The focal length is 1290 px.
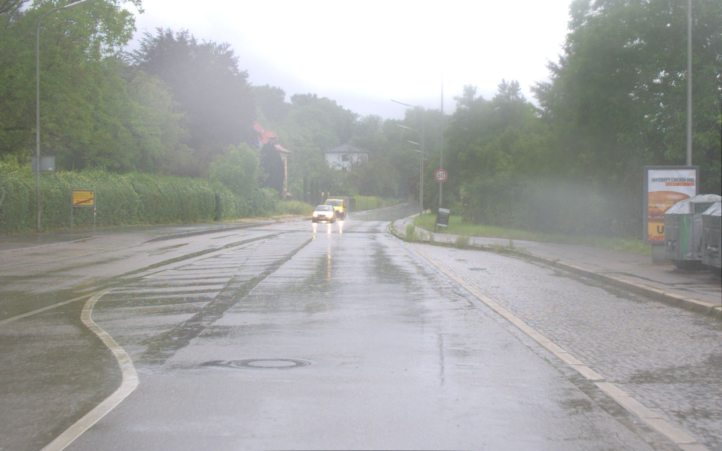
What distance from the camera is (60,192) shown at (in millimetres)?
51023

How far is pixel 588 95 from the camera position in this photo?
45514 millimetres

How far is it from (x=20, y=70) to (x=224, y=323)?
5141 cm

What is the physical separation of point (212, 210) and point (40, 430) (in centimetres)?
6781

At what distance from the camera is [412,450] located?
26.5ft

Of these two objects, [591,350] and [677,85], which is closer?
[591,350]

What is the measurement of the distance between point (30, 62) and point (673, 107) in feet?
112

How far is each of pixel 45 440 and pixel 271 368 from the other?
3.63 m

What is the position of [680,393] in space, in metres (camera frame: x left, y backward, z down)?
(-2.68, -10.75, 1.43)

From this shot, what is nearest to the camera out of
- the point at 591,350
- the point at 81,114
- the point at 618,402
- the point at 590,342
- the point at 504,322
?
the point at 618,402

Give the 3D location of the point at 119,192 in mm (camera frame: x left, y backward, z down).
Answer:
(9953, -53513, -1168)

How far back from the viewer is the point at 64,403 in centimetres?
962

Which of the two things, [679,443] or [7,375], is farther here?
[7,375]

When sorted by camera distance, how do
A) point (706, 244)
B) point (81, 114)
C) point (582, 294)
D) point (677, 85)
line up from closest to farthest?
point (582, 294) < point (706, 244) < point (677, 85) < point (81, 114)

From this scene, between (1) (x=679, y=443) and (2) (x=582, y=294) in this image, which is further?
(2) (x=582, y=294)

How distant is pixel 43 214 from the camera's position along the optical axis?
162 feet

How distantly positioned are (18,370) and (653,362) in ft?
20.7

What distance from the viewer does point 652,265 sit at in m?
30.2

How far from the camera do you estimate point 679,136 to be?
42.4m

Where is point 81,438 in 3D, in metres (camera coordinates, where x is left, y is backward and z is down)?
(1.78, -8.27, 1.39)

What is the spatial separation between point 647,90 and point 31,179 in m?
22.7

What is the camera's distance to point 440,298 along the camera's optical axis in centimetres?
6270

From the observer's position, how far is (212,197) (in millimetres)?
75994
